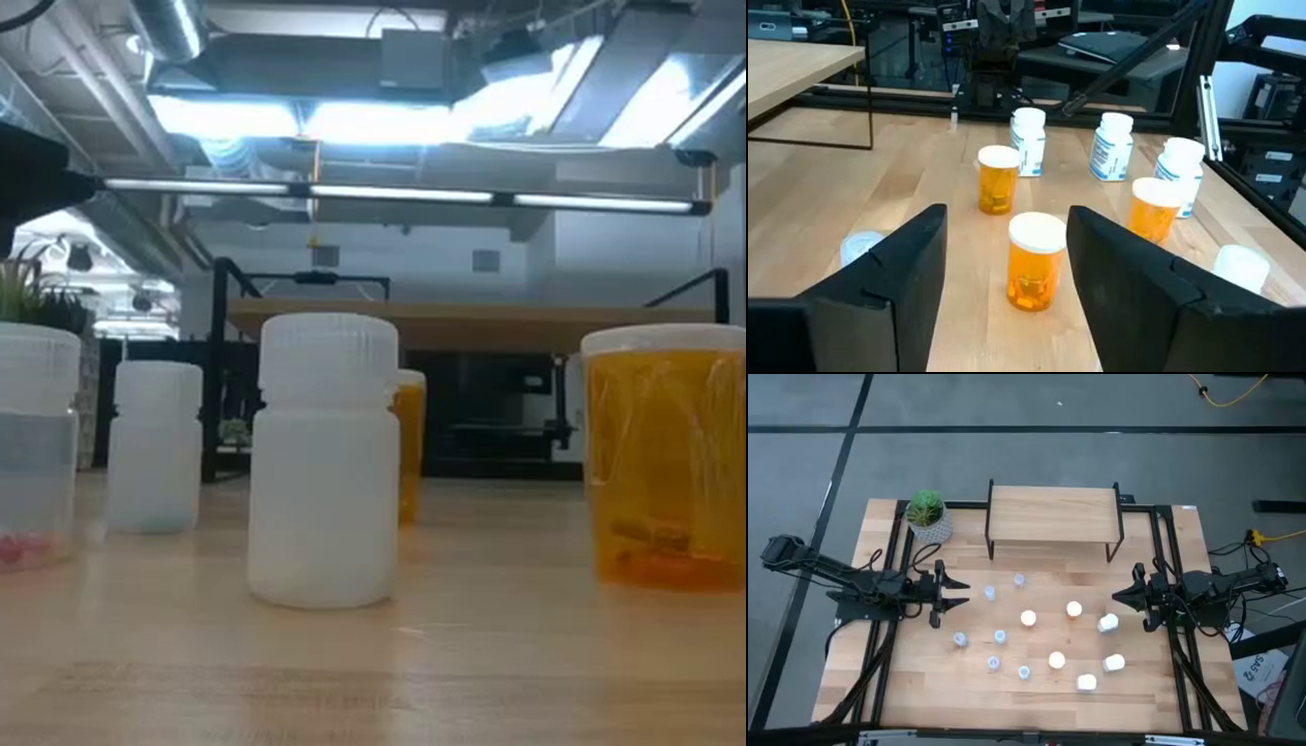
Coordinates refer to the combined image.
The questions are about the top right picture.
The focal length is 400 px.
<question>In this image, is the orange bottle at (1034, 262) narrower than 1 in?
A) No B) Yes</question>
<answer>A</answer>
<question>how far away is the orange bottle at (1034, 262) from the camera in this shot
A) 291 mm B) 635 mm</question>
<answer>A</answer>
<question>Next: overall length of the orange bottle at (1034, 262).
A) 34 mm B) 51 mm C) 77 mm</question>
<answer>C</answer>
